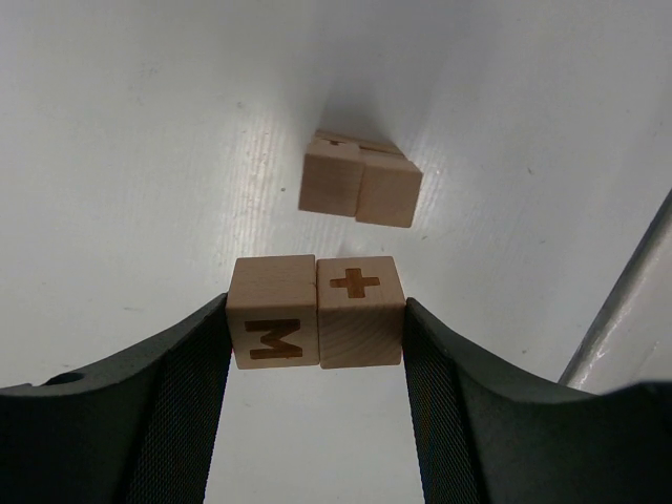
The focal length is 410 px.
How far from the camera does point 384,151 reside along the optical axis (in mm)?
259

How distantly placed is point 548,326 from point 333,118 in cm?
25.1

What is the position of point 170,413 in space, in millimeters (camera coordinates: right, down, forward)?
(-37, 36, 93)

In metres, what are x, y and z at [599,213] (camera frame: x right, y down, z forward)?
(0.201, -0.031, 0.309)

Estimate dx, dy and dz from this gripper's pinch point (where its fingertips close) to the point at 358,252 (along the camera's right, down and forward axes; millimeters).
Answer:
(25, -19, 169)

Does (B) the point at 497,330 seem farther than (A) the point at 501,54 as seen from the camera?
Yes

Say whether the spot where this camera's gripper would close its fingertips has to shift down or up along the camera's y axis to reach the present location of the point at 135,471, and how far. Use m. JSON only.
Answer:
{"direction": "down", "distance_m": 0.024}

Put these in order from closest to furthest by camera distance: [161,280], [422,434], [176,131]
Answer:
[422,434], [176,131], [161,280]

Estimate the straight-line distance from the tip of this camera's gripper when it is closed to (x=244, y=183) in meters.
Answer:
0.171

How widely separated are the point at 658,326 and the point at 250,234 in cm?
35.2

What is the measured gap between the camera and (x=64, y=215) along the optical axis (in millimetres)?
301

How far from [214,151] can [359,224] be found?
116 mm

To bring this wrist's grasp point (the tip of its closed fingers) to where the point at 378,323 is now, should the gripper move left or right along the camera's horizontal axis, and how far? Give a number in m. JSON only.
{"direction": "right", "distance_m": 0.020}

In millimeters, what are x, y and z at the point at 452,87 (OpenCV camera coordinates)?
(78, -111, 271)

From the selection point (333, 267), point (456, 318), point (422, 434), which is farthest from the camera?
point (456, 318)

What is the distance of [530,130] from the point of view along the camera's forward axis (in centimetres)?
28.3

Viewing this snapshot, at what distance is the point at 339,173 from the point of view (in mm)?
203

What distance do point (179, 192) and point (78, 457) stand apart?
25.6 cm

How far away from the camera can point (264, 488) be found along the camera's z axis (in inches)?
16.72

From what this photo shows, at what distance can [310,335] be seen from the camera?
0.452 feet

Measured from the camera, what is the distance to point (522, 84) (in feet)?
0.890

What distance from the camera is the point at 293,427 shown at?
0.391 metres

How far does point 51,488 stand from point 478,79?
29.1 cm

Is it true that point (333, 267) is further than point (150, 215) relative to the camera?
No

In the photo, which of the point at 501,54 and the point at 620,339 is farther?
the point at 620,339

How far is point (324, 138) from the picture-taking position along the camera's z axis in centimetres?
25.9

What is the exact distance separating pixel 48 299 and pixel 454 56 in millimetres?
356
